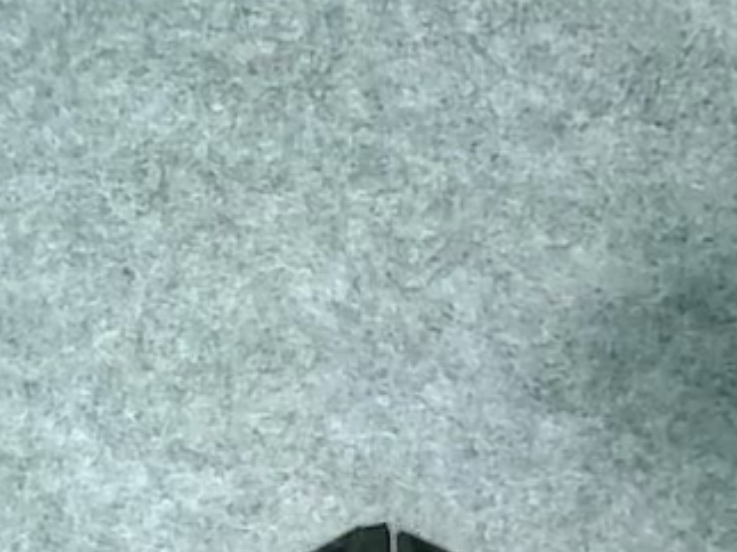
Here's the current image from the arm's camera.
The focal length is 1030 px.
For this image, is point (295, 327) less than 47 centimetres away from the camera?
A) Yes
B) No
A) Yes
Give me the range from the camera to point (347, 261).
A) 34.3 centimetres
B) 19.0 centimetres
B) 19.0 centimetres
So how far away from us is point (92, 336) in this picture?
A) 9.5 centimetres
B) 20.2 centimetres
B) 20.2 centimetres
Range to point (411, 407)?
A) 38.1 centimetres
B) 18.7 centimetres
B) 18.7 centimetres
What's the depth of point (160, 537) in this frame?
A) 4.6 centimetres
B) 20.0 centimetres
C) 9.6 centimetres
B) 20.0 centimetres
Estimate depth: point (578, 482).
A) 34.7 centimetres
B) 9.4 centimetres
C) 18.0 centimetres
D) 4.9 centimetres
C) 18.0 centimetres
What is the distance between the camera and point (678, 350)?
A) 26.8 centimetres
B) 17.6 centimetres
B) 17.6 centimetres
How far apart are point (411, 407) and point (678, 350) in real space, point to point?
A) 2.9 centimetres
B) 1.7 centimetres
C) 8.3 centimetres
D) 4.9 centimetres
D) 4.9 centimetres
